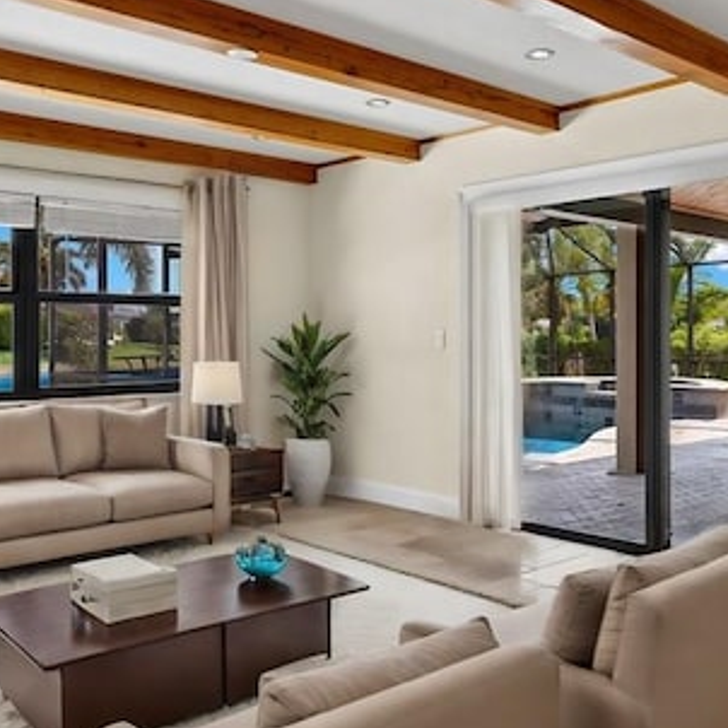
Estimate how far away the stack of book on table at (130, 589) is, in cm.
302.0
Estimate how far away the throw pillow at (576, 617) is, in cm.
218.0
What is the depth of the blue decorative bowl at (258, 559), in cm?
340.1
